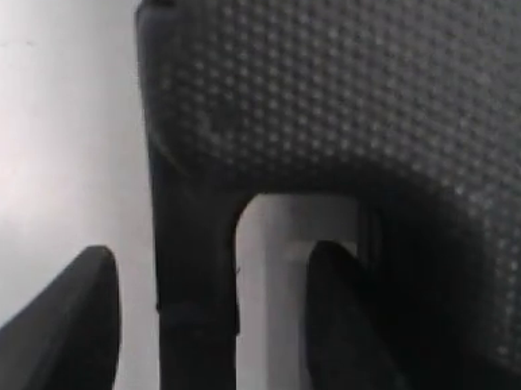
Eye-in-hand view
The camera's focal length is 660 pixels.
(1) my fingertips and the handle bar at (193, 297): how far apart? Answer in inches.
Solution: 0.3 inches
